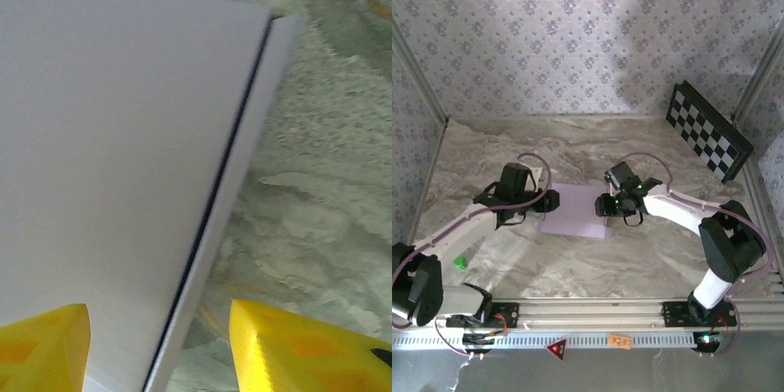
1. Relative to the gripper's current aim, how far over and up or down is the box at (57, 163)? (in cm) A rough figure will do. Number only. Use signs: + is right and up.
(-5, 2)
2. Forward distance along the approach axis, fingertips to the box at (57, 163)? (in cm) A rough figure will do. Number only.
7
